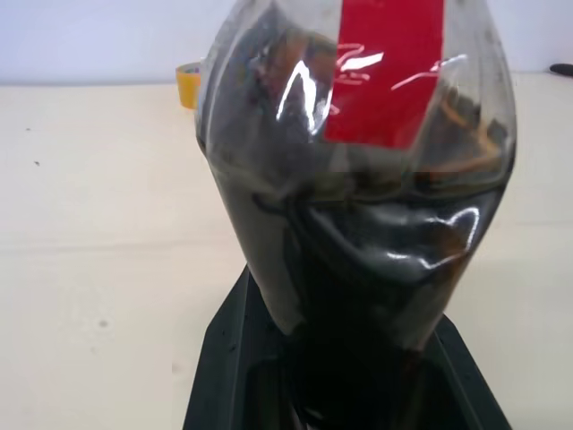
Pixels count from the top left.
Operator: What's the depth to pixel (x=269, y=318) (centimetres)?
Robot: 6.5 cm.
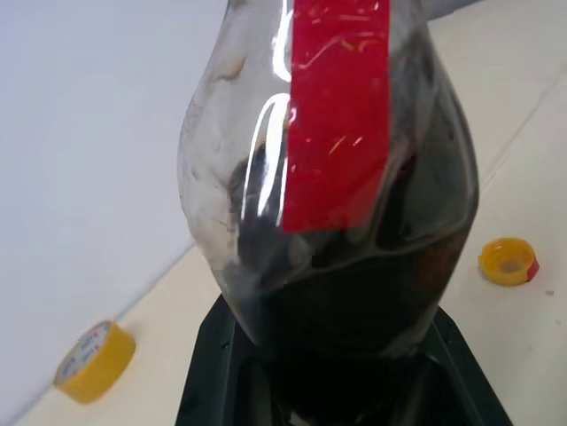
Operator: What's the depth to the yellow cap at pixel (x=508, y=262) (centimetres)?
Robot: 22.2 cm.
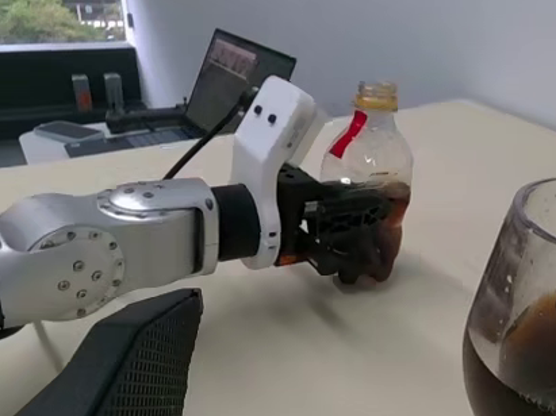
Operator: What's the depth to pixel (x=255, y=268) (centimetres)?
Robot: 35.2 cm.
